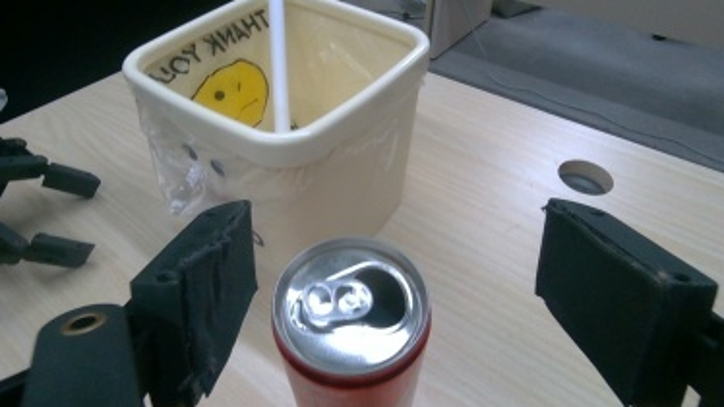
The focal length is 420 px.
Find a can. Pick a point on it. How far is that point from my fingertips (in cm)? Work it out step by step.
Where the fingertips would meet: pixel (390, 218), depth ≈ 11.2 cm
Can: pixel (351, 301), depth ≈ 14.6 cm
Ahead = object depth − fingertip depth = 14.6 − 11.2 = 3.4 cm
Right of the fingertips ≈ -1.1 cm
Down from the fingertips ≈ 3.1 cm
Total distance = √(ahead² + right² + down²) = √(3.4² + (-1.1)² + 3.1²) = 4.7 cm
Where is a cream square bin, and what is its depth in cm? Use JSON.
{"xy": [316, 175], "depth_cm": 23.1}
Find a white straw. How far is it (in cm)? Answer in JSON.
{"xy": [285, 101], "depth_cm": 33.2}
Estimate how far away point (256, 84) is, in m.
0.367
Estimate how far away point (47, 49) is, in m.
1.174
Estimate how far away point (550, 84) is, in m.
1.731
